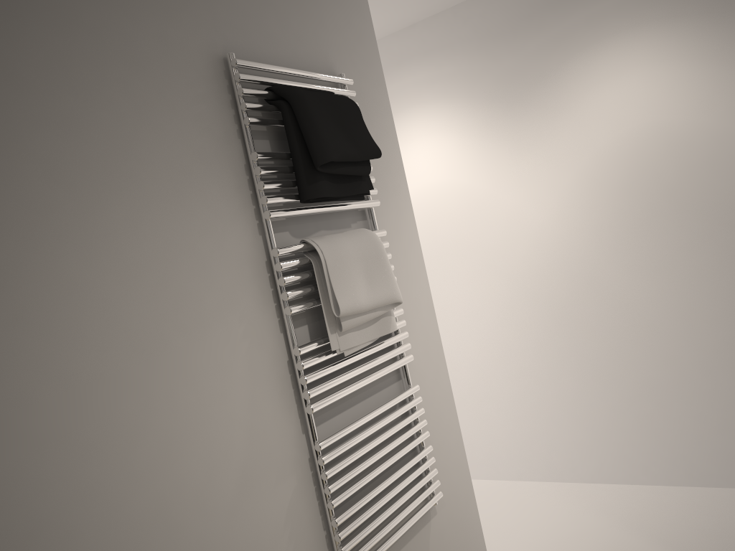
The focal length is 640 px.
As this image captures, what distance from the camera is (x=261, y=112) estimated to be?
152 cm

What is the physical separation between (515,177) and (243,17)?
1.97m

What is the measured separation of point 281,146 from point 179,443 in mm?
761

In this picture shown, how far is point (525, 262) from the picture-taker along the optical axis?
128 inches

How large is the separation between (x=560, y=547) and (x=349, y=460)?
5.20 ft

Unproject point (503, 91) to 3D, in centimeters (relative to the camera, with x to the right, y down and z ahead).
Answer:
(69, -82, 321)

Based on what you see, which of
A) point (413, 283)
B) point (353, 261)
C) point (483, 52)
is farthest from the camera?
point (483, 52)

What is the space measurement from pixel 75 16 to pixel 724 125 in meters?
2.55

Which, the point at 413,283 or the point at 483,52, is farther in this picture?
the point at 483,52

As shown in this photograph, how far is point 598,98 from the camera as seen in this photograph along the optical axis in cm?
296

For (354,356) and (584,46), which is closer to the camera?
(354,356)

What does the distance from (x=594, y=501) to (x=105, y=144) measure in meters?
2.76

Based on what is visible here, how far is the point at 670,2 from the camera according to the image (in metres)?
2.75

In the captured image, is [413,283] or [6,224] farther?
[413,283]

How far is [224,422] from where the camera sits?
131 centimetres

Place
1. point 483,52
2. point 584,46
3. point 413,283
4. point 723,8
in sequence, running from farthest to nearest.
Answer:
point 483,52 > point 584,46 > point 723,8 > point 413,283

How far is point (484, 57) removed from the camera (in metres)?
3.24

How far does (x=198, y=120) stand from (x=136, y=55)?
182 millimetres

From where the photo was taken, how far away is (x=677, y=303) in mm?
2884

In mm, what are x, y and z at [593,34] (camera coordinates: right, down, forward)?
(1042, -1019, 2937)

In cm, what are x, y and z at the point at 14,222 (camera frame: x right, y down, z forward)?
(-58, -5, 104)

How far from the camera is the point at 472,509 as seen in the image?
6.79ft

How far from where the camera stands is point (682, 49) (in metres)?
2.74
